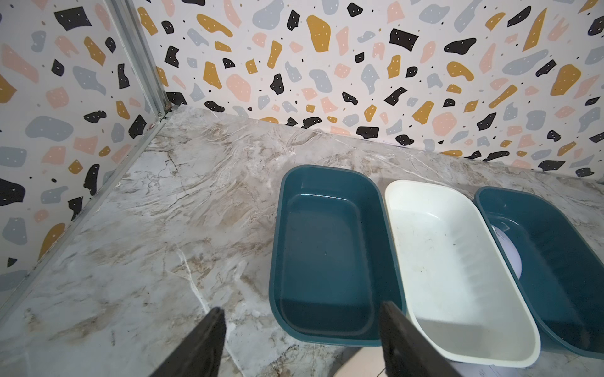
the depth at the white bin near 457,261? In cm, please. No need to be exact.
approx. 35 centimeters
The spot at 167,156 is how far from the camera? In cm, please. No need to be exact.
approx. 42 centimeters
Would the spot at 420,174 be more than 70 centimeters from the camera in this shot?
no
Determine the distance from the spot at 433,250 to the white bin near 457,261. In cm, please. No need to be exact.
approx. 4 centimeters
